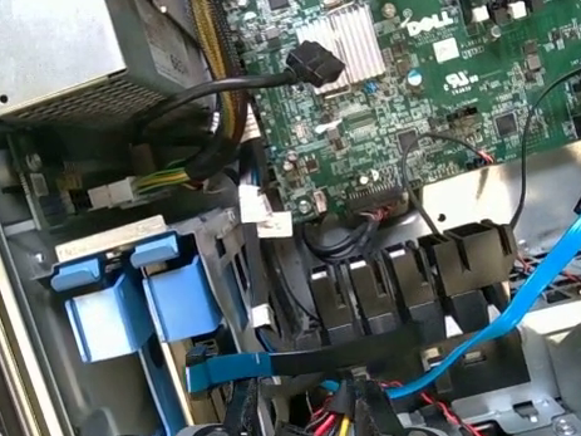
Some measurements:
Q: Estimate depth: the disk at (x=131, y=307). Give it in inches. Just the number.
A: 7.5
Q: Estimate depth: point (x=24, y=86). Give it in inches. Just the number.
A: 6.6
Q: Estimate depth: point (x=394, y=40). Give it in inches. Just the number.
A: 11.9
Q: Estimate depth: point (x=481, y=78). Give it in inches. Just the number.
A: 11.9
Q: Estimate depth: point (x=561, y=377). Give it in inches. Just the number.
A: 9.1
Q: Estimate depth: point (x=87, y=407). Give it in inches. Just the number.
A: 8.0
